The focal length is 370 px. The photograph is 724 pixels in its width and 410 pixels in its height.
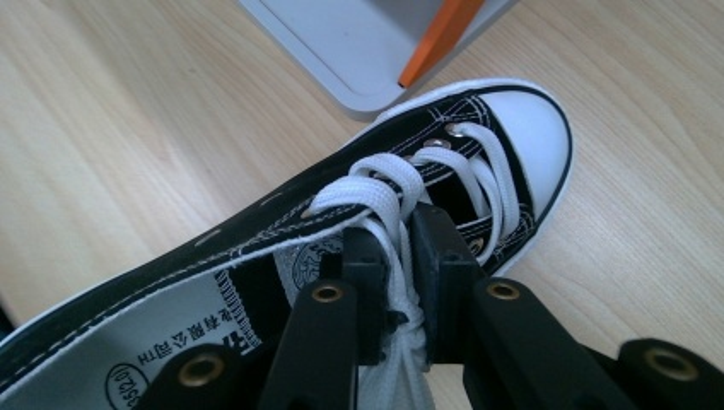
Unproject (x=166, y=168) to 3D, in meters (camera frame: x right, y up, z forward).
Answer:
(-0.115, 0.022, 0.219)

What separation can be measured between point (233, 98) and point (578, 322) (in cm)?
22.9

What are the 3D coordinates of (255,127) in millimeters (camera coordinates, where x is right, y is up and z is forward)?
(-63, 46, 220)

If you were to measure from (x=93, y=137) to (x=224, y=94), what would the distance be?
0.085 m

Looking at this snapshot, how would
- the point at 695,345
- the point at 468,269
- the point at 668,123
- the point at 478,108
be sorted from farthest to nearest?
the point at 668,123
the point at 695,345
the point at 478,108
the point at 468,269

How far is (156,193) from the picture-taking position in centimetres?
21.6

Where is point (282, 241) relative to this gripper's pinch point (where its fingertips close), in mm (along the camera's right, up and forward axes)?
(-28, -2, -24)

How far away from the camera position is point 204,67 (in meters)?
0.230

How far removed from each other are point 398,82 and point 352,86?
26 millimetres

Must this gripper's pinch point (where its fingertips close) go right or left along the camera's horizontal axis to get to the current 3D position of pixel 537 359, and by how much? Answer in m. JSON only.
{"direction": "right", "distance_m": 0.016}

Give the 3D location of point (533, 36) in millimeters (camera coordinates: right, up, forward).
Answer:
(102, 100, 219)

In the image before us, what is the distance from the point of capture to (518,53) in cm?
21.8

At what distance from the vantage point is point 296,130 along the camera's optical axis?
0.218m

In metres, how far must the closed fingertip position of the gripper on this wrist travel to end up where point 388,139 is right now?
0.033

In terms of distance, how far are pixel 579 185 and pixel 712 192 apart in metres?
0.068

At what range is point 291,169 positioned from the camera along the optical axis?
21.3cm

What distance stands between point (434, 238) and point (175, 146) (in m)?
0.192

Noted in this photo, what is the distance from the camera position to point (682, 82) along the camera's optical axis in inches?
8.19

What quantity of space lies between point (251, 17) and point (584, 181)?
0.221 metres

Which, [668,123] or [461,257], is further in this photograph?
[668,123]

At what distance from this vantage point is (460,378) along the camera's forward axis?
0.615ft

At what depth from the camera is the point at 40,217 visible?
0.716ft

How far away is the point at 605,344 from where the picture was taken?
0.186m

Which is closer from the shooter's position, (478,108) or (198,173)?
(478,108)

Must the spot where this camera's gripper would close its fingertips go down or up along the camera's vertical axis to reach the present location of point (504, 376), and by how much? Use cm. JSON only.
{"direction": "down", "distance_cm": 1.9}

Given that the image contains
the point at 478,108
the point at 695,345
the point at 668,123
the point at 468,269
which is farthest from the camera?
the point at 668,123
